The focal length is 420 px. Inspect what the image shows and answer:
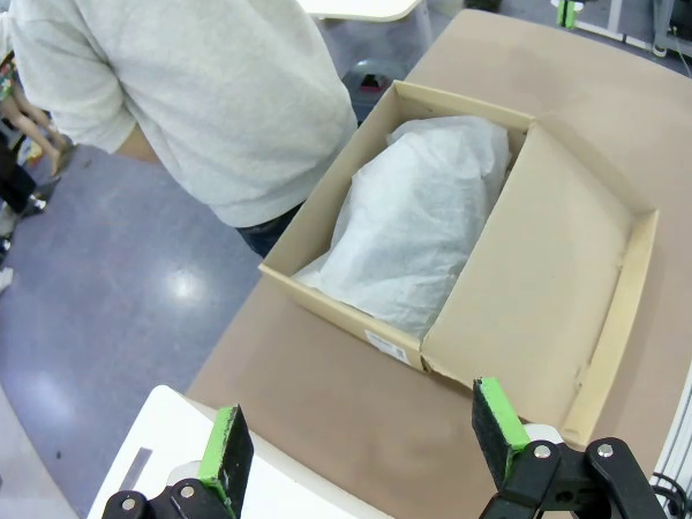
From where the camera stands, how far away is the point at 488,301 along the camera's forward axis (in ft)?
1.342

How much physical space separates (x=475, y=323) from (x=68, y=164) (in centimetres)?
346.5

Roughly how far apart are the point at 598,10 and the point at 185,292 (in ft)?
9.533

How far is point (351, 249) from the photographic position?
0.479m

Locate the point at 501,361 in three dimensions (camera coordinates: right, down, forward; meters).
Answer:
(0.160, 0.105, 0.403)

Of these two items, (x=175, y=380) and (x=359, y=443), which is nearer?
(x=359, y=443)

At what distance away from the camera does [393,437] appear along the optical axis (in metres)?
0.469

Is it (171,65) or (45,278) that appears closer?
(171,65)

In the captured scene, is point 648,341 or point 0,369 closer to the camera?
point 648,341

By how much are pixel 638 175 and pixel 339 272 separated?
0.484 meters

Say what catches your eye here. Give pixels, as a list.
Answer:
- box (461,248)

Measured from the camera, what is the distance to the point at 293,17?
0.530 meters

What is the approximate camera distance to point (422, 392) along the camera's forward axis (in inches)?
19.13

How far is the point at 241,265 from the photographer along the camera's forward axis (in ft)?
6.127

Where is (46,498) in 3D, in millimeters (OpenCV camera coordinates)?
(-1613, 1269, 1559)

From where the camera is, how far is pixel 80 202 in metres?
2.487

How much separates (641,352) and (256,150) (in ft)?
1.963

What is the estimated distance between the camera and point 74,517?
58.21 inches
